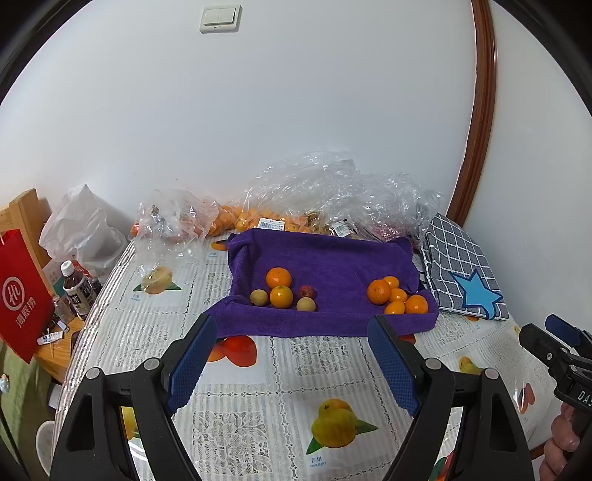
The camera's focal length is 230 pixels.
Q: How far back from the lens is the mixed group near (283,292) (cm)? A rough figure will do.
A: about 32cm
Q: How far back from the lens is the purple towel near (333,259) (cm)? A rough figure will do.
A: about 45cm
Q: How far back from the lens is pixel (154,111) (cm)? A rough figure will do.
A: about 39cm
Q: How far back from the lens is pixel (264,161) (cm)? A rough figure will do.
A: about 52cm
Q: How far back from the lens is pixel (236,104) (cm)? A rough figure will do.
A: about 43cm
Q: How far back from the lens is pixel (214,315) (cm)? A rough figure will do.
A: about 28cm
